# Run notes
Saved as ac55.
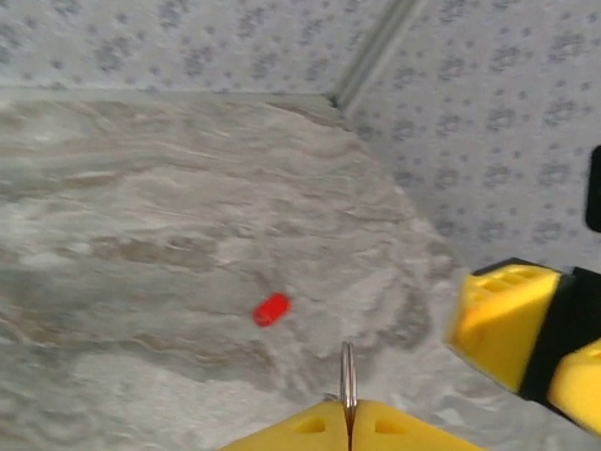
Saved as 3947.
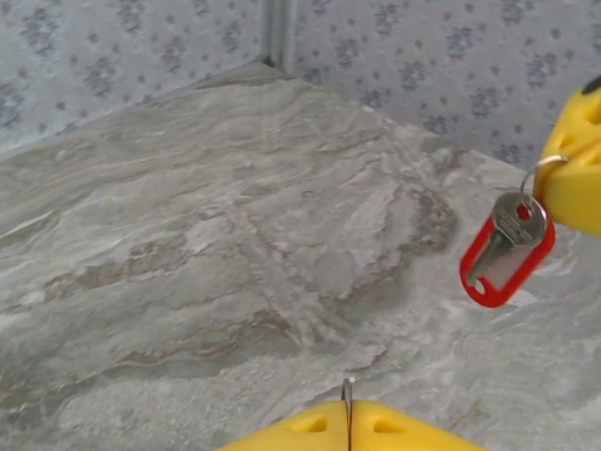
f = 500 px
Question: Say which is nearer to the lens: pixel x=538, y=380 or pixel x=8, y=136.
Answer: Pixel x=538, y=380

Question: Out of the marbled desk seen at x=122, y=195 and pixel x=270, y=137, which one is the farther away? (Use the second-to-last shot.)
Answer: Pixel x=270, y=137

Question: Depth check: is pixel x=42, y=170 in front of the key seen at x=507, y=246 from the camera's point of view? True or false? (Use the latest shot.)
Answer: False

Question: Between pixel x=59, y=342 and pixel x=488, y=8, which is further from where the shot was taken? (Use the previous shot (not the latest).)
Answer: Pixel x=488, y=8

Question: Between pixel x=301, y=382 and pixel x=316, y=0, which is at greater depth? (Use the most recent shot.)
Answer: Pixel x=316, y=0

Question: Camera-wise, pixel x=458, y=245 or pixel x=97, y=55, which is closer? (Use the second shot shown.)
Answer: Pixel x=458, y=245

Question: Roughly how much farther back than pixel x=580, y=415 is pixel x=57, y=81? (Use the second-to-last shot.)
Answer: 43.6cm

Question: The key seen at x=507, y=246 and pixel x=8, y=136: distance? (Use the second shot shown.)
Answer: 57.9cm

